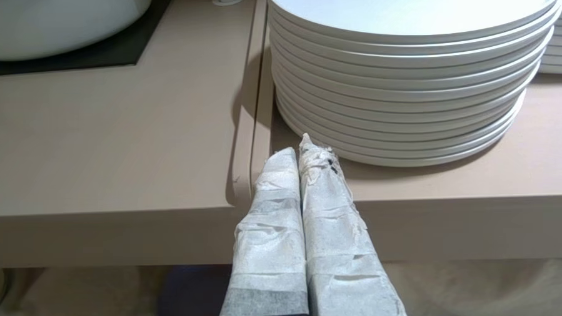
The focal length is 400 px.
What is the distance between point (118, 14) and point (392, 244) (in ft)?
1.583

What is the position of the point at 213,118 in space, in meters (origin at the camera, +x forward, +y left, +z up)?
(0.393, 0.067, 0.038)

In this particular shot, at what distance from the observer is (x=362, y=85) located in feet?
0.911

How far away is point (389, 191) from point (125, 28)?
46.2 centimetres

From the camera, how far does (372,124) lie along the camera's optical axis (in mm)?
300

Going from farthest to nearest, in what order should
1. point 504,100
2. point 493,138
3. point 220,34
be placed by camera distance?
point 220,34
point 493,138
point 504,100

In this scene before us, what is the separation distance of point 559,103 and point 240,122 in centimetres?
29.1

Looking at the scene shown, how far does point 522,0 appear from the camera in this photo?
27.8cm

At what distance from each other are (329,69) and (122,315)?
60.7cm

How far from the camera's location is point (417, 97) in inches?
10.83

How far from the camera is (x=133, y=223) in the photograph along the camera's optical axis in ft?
1.073

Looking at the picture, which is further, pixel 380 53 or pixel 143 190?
pixel 143 190

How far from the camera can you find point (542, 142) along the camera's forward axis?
1.126 feet

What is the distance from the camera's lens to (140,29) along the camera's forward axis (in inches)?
22.47

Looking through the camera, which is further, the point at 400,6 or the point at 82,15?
the point at 82,15

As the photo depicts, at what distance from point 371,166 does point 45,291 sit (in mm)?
711

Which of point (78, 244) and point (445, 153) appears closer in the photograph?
point (445, 153)

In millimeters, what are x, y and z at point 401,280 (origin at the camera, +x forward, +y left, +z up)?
(535, -161, -165)

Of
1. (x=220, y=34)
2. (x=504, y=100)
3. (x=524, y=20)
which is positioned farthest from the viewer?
(x=220, y=34)

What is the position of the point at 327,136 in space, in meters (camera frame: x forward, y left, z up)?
(0.327, -0.037, 0.017)

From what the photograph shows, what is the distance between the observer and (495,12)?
26.8 cm

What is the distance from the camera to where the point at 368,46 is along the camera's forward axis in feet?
0.841

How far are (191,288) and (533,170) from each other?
568 mm
